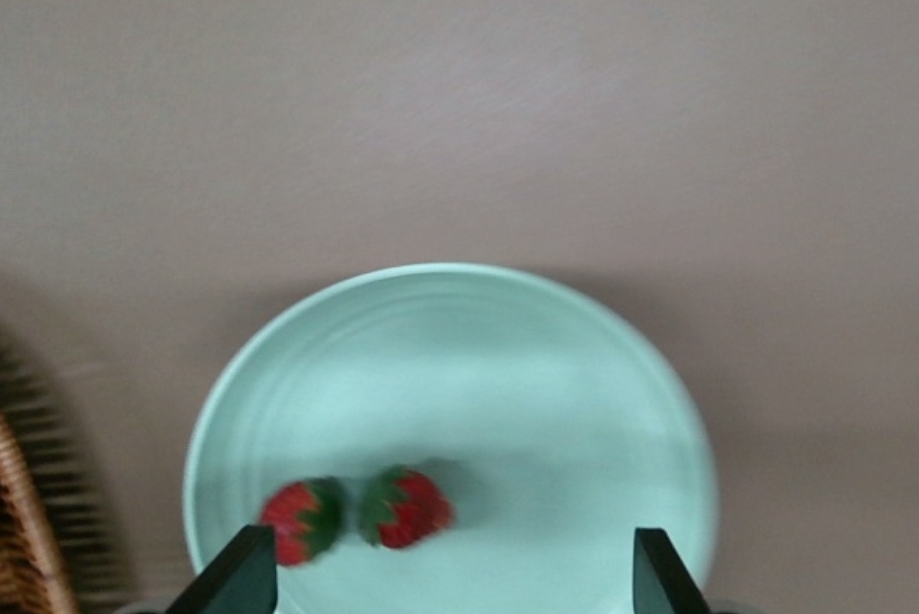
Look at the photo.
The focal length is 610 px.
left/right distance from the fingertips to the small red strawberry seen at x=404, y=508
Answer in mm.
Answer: left 24 mm
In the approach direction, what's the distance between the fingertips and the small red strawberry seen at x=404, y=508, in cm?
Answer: 6.5 cm
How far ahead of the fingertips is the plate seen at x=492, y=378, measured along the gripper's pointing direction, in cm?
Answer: 7.9 cm
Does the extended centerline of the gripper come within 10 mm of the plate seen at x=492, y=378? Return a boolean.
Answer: false
